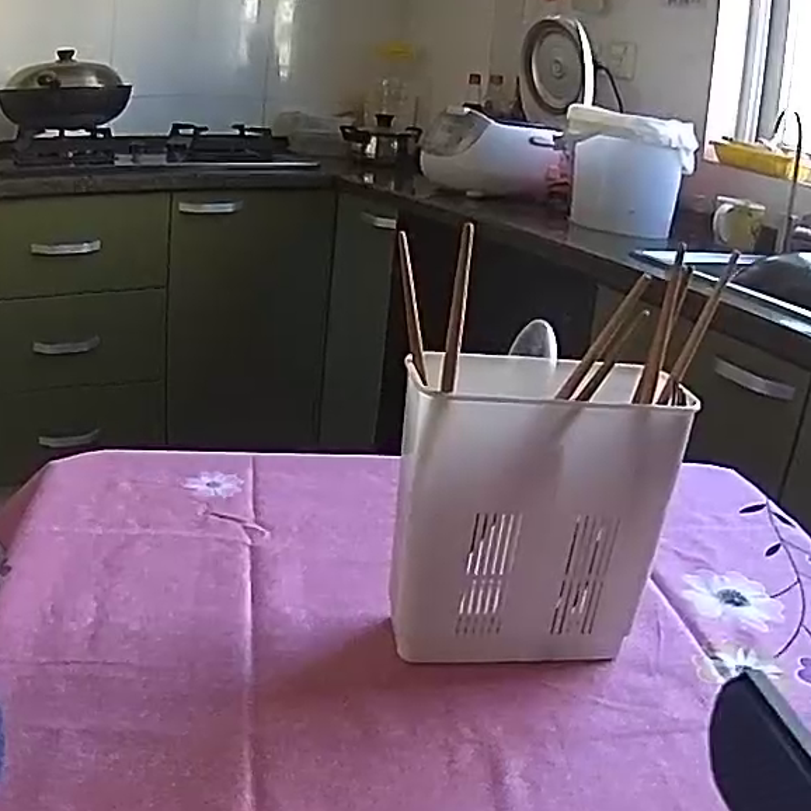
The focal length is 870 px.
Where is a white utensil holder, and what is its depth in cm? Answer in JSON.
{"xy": [529, 515], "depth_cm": 42.2}
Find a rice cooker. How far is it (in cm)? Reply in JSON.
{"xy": [474, 155], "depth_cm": 164.4}
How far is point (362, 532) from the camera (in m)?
0.592
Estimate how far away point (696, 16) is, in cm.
161.0
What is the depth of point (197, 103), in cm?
225.5
